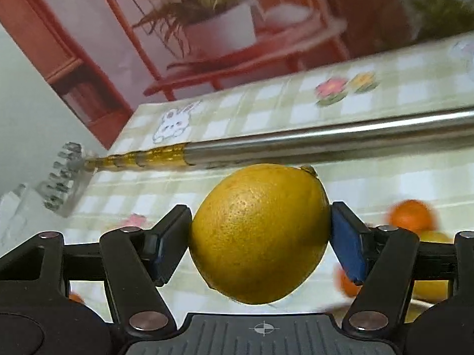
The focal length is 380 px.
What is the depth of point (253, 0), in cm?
63.9
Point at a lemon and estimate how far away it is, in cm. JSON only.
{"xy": [261, 227], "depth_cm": 11.7}
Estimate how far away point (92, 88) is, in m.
0.853
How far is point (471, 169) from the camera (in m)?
0.279
